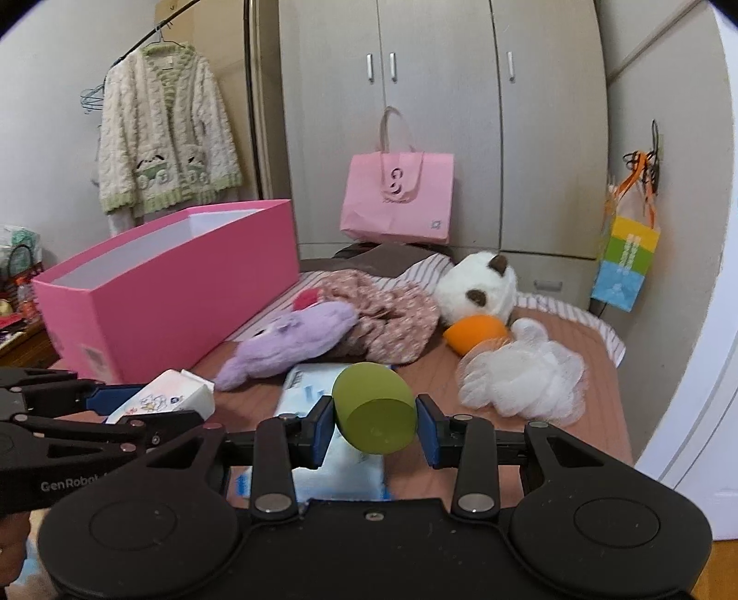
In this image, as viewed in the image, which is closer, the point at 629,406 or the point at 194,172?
the point at 629,406

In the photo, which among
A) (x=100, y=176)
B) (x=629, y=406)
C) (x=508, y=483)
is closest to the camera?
(x=508, y=483)

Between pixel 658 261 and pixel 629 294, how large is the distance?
0.332ft

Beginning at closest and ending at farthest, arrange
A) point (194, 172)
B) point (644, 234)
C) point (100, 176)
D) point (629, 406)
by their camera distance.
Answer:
point (644, 234), point (629, 406), point (100, 176), point (194, 172)

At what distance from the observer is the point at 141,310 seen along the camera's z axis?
0.225 metres

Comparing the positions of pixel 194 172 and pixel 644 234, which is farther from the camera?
pixel 194 172

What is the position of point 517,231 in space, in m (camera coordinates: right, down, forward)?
(0.453, -0.298, 0.985)

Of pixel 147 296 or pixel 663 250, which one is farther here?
pixel 663 250

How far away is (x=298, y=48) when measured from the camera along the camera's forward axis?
2.799 feet

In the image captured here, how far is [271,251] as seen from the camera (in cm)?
38.7

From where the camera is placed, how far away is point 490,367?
0.219 meters

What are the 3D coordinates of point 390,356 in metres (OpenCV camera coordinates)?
(0.014, 0.024, 0.273)

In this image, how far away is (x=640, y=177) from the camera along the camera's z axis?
0.526 metres

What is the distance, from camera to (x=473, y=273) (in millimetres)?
293

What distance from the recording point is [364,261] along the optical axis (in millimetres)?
589

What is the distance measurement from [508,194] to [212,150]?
3.446 feet

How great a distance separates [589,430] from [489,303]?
0.135 m

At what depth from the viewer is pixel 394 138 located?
0.946 meters

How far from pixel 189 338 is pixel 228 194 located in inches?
45.42

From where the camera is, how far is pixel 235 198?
126.9 centimetres

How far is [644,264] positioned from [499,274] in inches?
19.39

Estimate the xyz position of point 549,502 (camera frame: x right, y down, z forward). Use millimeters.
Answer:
(33, 33, 52)

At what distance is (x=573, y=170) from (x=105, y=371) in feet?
3.778
